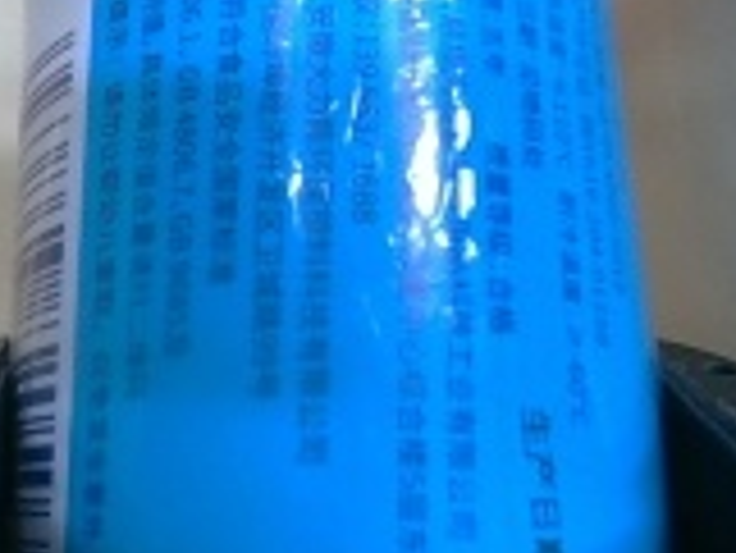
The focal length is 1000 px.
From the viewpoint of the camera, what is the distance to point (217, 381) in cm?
6.9

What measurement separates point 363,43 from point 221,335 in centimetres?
2.4

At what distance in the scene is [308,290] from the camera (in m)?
0.070

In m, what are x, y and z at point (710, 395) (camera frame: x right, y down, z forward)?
(0.028, 0.010, 0.088)

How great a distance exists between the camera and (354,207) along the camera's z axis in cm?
7.2

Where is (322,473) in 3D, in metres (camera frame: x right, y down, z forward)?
(-0.003, 0.013, 0.067)

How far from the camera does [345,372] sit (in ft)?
0.226

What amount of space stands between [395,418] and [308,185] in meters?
0.018

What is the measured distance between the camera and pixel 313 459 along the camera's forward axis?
0.221ft

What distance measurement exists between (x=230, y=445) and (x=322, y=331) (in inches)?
0.40

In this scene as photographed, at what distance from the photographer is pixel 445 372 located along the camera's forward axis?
7.0 cm

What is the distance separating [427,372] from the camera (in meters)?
0.070

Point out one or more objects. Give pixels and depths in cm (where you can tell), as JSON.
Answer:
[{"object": "barcode", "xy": [43, 253]}, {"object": "blue bottle", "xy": [349, 363], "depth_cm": 6.9}]

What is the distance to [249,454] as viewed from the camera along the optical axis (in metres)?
0.067
